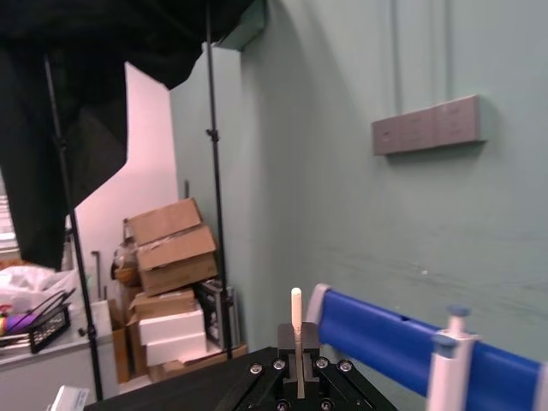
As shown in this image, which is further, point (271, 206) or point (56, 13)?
point (271, 206)

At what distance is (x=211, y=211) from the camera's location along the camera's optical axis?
2.10 meters

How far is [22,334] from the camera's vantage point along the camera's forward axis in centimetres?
104.8

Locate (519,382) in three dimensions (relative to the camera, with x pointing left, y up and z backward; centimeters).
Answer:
(-19.9, -14.1, -27.5)

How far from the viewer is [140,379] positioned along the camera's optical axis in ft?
6.41

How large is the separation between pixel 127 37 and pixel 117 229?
1758 mm

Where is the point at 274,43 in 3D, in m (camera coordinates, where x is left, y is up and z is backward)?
(0.011, 0.637, -1.273)

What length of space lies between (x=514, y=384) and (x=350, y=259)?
29.52 inches

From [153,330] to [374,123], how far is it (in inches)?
56.33

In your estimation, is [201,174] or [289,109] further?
[201,174]

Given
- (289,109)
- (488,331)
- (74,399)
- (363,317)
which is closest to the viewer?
(74,399)

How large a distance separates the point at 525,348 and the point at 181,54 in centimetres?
124.8

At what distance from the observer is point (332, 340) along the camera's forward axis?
451 mm

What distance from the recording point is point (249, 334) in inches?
68.07

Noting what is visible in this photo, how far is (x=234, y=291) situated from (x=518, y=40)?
152.2 cm

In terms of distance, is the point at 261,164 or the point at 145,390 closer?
the point at 145,390

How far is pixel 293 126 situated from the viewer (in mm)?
1223

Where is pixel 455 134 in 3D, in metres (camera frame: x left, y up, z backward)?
(-0.357, 0.153, -0.673)

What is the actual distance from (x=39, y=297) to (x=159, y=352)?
680 mm

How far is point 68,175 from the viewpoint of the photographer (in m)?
1.03

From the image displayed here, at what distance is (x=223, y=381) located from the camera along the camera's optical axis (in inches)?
29.03

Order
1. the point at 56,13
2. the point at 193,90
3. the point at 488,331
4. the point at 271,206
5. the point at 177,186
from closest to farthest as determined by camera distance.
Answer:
the point at 488,331 → the point at 56,13 → the point at 271,206 → the point at 193,90 → the point at 177,186

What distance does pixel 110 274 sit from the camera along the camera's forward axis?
248.0cm
